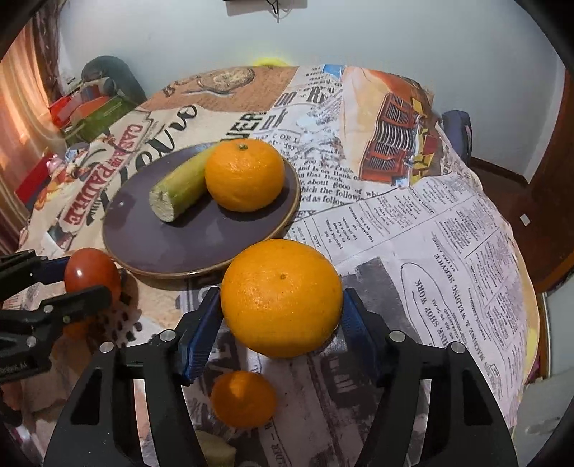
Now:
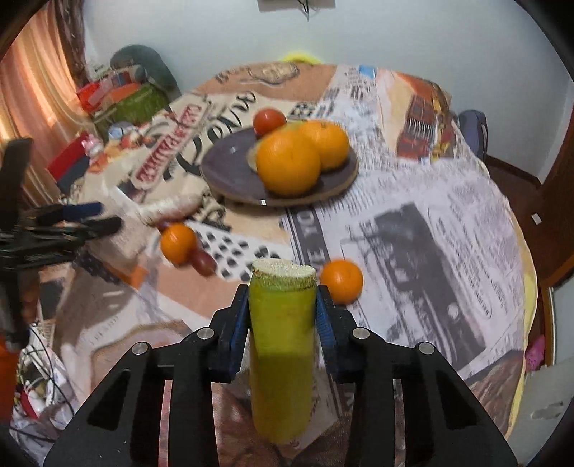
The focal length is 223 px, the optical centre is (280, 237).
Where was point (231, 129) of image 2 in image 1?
[162, 154]
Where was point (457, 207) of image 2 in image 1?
[446, 257]
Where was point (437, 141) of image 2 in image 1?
[418, 152]
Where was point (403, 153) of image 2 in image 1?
[370, 175]
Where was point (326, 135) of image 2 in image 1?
[247, 161]
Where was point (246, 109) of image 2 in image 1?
[183, 126]
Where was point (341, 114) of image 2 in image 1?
[292, 124]
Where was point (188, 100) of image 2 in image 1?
[131, 120]
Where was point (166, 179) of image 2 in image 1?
[88, 221]
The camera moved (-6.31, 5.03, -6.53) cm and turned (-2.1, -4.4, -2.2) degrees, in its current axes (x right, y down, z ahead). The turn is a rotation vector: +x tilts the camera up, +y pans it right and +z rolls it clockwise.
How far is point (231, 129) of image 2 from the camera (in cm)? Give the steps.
In image 1: (162, 154)
Lens distortion: too large to triangulate
Estimated depth ≈ 35.7 cm
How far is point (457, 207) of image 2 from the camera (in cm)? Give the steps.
In image 1: (446, 257)
Lens distortion: too large to triangulate
Estimated depth ≈ 19.7 cm
